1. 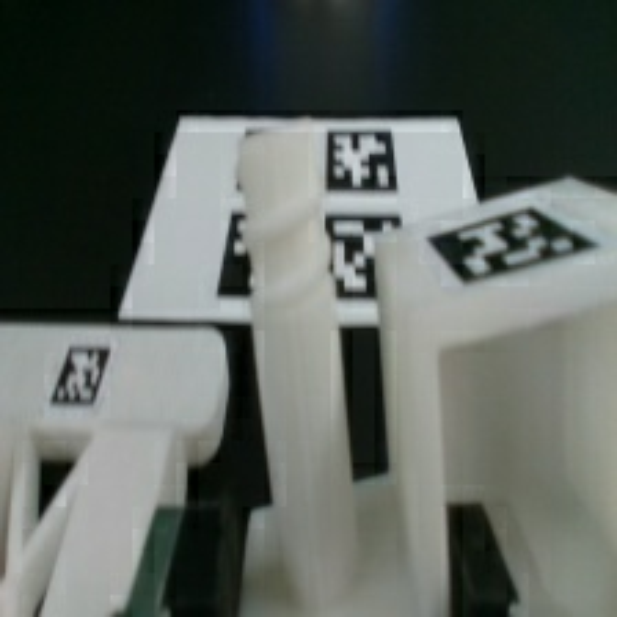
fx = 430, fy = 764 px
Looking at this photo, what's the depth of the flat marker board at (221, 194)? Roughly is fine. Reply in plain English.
The depth is 296 millimetres.
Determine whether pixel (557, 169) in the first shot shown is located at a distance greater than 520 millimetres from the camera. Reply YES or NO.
NO
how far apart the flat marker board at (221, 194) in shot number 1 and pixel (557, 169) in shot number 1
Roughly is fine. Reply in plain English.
~230 millimetres
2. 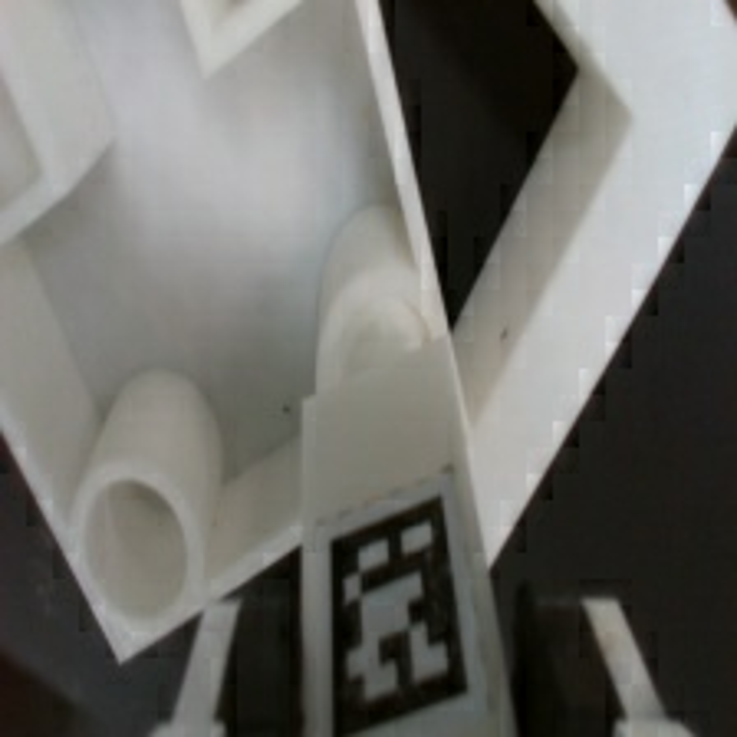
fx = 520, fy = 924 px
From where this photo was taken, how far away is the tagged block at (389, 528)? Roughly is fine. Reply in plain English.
Somewhere near 97 millimetres.
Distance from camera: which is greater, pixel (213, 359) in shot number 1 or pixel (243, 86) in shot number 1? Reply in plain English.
It's pixel (243, 86) in shot number 1.
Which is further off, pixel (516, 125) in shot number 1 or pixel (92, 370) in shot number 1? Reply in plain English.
Pixel (516, 125) in shot number 1, it's more distant.
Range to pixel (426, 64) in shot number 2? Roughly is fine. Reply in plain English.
It's about 135 millimetres away.
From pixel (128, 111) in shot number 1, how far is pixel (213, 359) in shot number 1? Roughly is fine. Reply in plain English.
That's roughly 213 millimetres.
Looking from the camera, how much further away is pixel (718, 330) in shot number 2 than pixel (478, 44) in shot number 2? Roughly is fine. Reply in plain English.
It's 27 millimetres farther away.
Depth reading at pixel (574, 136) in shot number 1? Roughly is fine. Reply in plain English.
Estimated at 318 millimetres.
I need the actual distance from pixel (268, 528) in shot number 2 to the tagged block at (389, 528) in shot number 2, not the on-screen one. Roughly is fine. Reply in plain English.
57 millimetres
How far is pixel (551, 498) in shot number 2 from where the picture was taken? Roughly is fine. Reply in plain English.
About 173 millimetres.
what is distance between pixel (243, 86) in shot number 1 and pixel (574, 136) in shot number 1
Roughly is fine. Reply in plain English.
Roughly 256 millimetres in a straight line.
